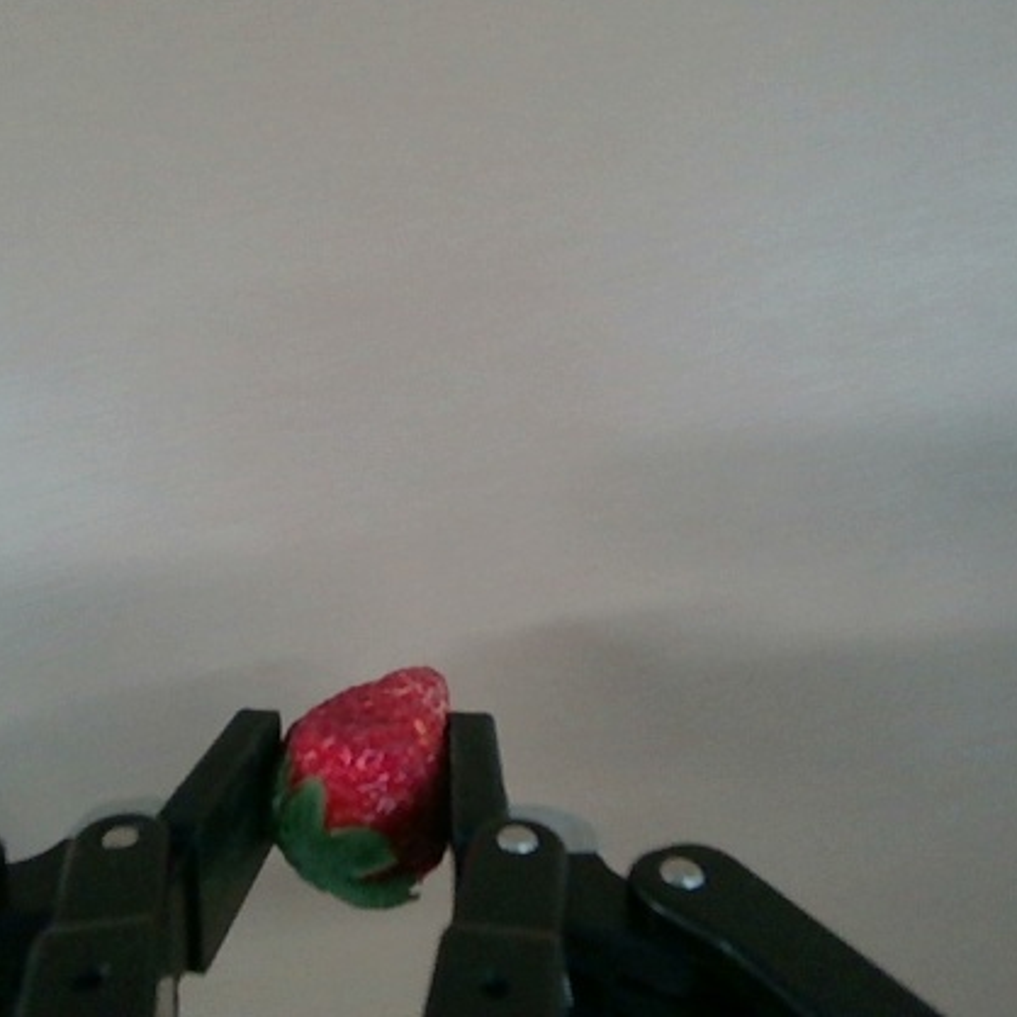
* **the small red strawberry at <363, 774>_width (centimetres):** 2.5
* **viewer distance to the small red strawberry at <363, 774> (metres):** 0.136
